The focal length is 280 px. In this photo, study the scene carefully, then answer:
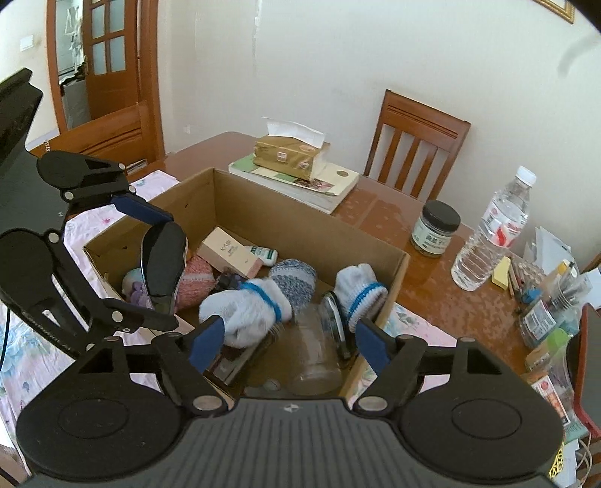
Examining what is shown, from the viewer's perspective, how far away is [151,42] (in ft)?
4.31

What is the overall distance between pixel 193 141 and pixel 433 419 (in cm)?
213.3

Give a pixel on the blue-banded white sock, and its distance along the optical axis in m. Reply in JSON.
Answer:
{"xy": [248, 309], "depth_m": 0.254}

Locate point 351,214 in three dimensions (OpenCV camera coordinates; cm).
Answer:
(11.3, -8.1, 50.9)

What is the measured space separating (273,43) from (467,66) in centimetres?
92.9

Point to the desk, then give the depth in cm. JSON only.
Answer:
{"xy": [432, 300], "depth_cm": 37.9}

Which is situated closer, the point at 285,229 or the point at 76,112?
the point at 285,229

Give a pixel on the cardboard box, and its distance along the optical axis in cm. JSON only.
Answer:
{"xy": [300, 221], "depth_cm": 33.8}

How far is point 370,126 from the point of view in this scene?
1.14m

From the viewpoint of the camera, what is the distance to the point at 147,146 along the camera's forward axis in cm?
62.4

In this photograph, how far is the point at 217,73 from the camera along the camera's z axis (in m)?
1.39

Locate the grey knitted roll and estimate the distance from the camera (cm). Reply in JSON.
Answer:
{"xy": [295, 279], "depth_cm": 32.5}

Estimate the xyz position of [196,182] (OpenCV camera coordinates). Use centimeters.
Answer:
(-12.6, -10.1, 35.2)

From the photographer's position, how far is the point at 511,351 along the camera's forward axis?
0.32 meters

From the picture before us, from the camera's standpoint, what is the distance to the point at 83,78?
163.8 cm

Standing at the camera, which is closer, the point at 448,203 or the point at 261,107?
the point at 448,203

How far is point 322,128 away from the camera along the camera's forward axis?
50.51 inches

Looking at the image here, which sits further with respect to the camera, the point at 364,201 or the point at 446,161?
the point at 446,161

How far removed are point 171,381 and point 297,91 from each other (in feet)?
4.76

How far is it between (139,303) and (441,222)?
432mm

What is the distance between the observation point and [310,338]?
278mm
